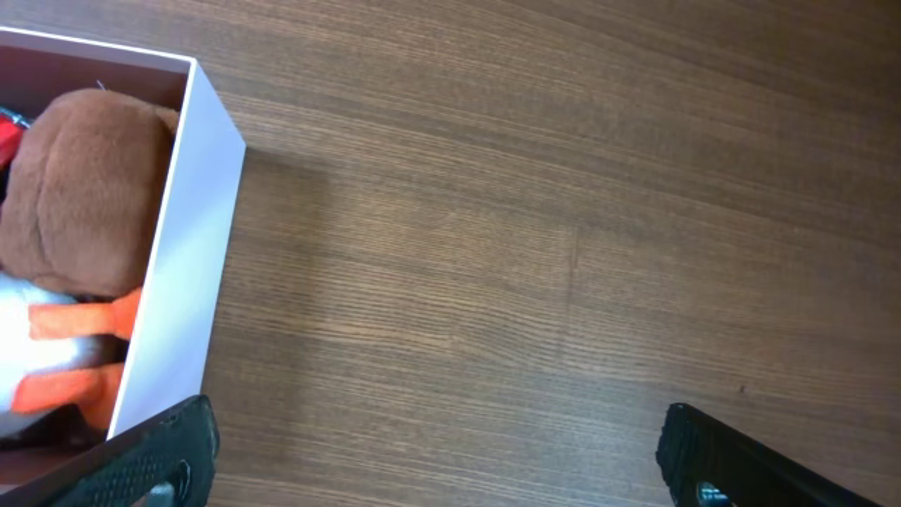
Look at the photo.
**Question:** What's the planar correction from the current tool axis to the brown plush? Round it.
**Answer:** left: 16 centimetres, up: 1 centimetre

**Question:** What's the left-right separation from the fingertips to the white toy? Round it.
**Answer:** left: 18 centimetres

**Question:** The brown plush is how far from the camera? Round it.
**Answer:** 20 centimetres

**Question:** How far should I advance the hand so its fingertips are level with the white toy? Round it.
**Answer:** 9 centimetres

